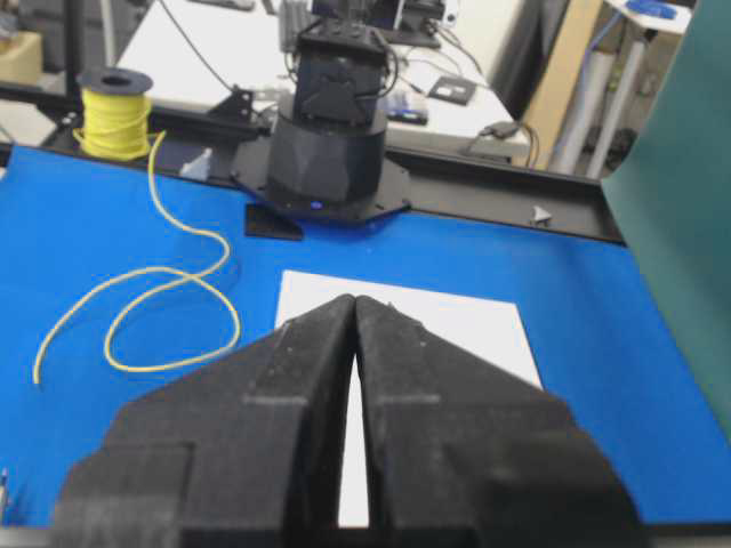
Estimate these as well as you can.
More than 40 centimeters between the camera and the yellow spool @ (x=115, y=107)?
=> yes
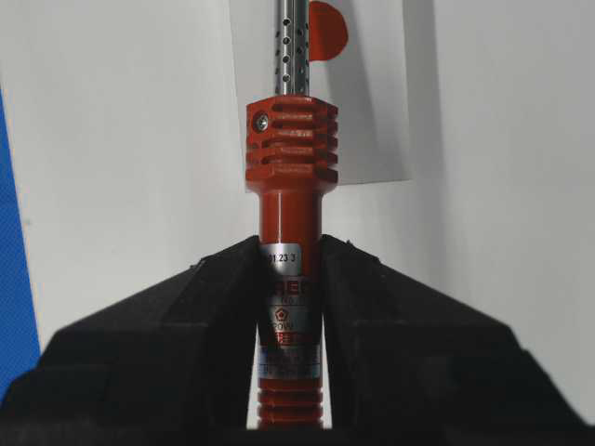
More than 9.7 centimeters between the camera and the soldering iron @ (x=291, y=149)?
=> yes
